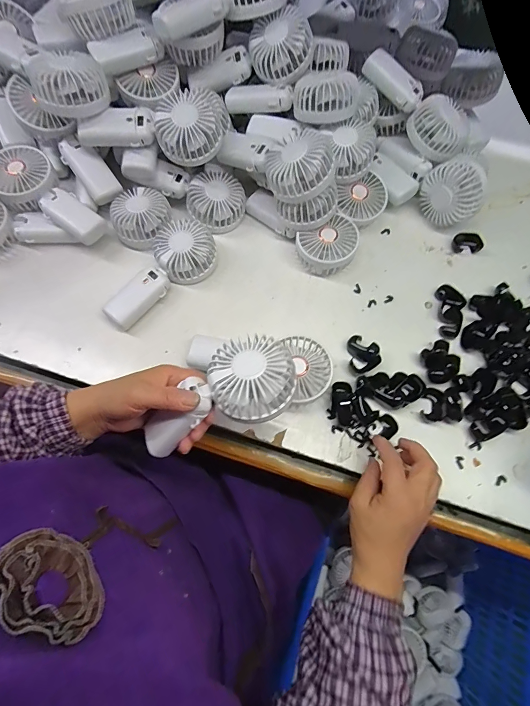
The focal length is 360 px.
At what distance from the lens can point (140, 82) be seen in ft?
1.686

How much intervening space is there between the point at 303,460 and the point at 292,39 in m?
0.571

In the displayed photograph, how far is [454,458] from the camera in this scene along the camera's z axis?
444mm

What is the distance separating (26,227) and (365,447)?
0.566m

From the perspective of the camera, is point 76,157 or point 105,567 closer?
point 105,567

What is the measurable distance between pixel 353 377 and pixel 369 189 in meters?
0.285

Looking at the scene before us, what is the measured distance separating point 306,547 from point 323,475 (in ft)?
0.490

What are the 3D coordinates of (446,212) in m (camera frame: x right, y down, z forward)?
(0.269, -0.209, 0.536)

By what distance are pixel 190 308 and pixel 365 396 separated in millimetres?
270

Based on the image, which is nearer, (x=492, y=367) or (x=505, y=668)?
(x=492, y=367)

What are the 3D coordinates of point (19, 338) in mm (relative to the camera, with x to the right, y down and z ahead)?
(-341, -21, 494)

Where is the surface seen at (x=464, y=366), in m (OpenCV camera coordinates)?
(0.264, 0.019, 0.475)

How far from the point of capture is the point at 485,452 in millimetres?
447

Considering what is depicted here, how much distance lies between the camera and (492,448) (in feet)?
1.468

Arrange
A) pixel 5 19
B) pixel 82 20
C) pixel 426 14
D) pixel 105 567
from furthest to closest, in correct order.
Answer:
pixel 426 14 → pixel 5 19 → pixel 82 20 → pixel 105 567

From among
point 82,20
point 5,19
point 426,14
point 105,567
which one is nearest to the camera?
point 105,567

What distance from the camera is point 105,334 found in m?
0.495

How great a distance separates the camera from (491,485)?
435 mm

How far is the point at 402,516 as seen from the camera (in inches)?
13.77

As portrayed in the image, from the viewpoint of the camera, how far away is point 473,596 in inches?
36.51

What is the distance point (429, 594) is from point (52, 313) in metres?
1.010

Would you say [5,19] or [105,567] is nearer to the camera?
[105,567]

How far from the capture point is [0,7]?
0.505 m
